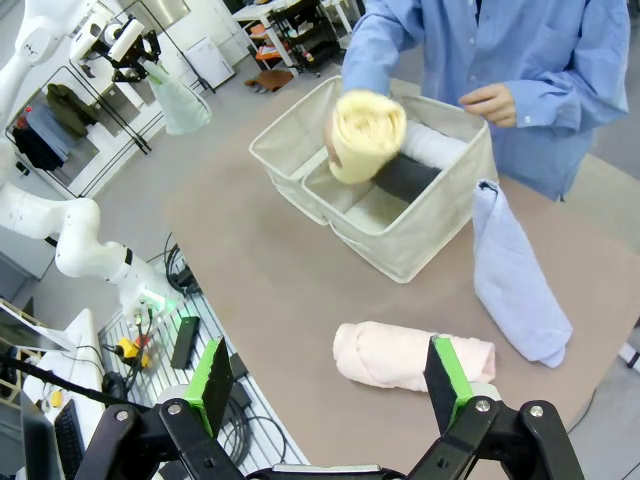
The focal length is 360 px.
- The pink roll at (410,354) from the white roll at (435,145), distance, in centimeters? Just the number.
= 34.9
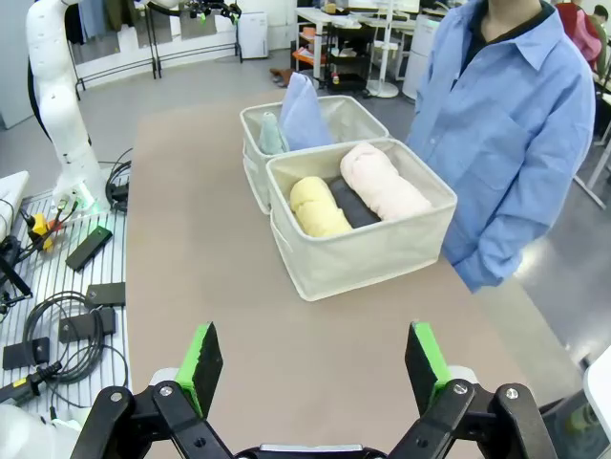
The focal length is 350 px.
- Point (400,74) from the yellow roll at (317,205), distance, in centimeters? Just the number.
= 345.5
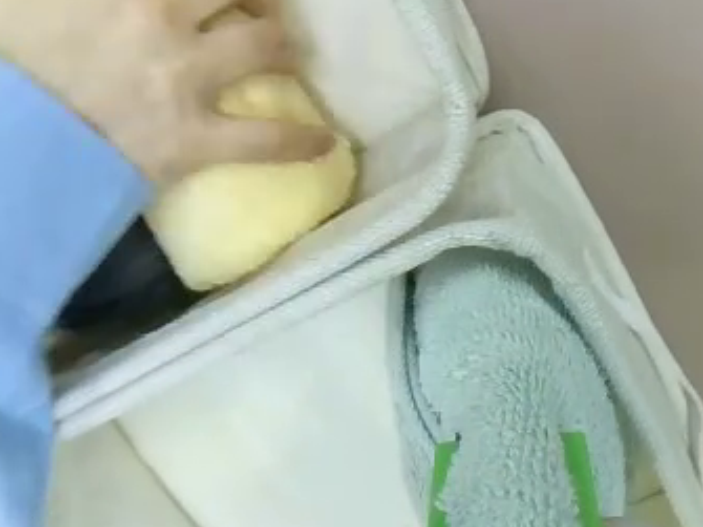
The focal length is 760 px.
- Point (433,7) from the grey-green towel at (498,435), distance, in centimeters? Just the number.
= 10.7
